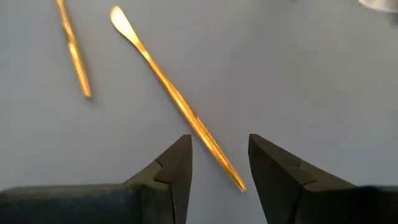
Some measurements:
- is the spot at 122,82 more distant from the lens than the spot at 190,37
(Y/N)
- N
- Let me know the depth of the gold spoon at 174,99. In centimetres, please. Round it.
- 17 cm
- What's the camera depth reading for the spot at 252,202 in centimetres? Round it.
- 13 cm
